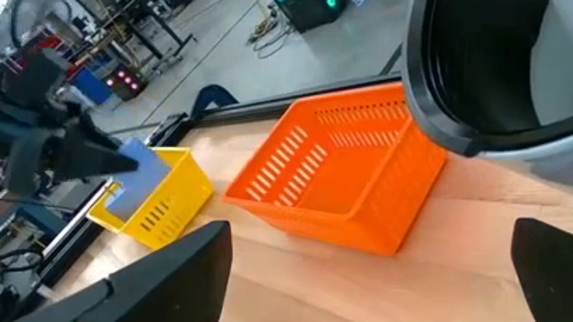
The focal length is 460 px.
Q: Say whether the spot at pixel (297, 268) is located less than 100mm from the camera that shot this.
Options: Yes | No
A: No
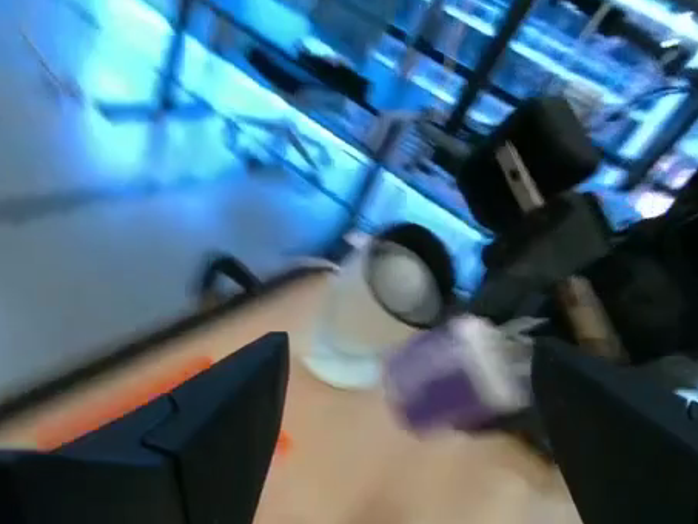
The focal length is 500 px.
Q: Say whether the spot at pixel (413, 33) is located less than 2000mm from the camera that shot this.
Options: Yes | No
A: No
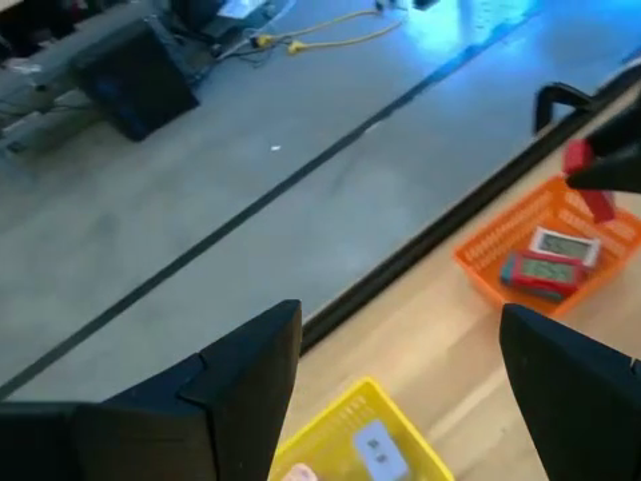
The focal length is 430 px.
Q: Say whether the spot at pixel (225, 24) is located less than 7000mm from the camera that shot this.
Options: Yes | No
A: Yes
